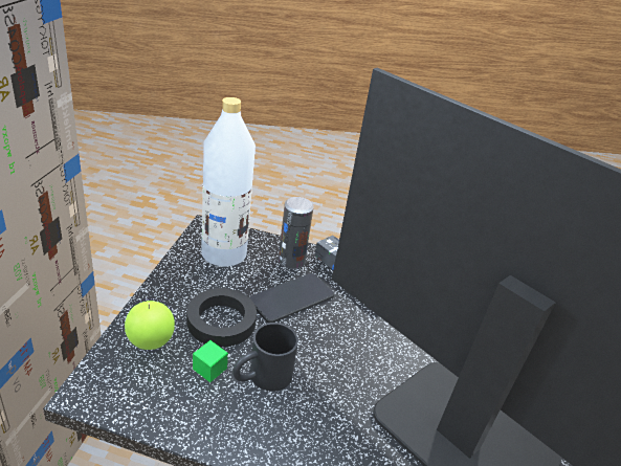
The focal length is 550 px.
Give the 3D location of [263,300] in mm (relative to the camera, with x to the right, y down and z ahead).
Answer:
(-83, 117, 964)

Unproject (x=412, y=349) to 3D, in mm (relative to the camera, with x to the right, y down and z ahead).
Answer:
(166, 191, 929)

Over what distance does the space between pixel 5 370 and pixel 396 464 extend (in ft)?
2.677

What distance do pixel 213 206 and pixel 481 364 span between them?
0.509m

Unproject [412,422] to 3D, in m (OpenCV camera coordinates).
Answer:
(0.142, 0.267, 0.797)

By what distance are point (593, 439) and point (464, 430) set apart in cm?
15.7

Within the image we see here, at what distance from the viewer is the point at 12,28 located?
0.888 meters

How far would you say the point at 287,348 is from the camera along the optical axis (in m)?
0.842

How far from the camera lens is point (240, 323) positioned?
2.916ft

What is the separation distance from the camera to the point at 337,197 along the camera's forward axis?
2.823 metres

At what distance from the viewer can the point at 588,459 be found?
0.662 m

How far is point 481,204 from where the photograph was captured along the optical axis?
0.654m

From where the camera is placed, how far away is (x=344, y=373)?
2.840ft

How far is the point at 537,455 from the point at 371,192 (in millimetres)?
424

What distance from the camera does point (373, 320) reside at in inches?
38.24

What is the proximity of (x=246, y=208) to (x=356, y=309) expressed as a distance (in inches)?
10.41

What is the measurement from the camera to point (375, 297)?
2.749ft
